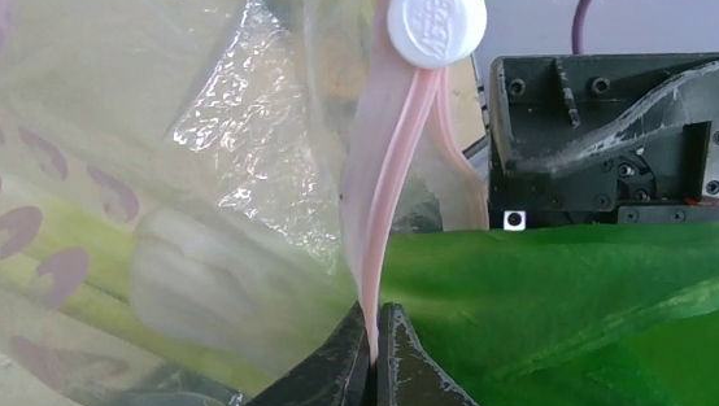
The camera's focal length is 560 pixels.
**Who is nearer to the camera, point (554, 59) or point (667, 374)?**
point (667, 374)

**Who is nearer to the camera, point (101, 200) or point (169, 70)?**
point (101, 200)

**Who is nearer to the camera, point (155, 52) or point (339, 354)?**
point (339, 354)

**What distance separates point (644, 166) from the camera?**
21.9 centimetres

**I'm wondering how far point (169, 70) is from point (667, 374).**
32.4 centimetres

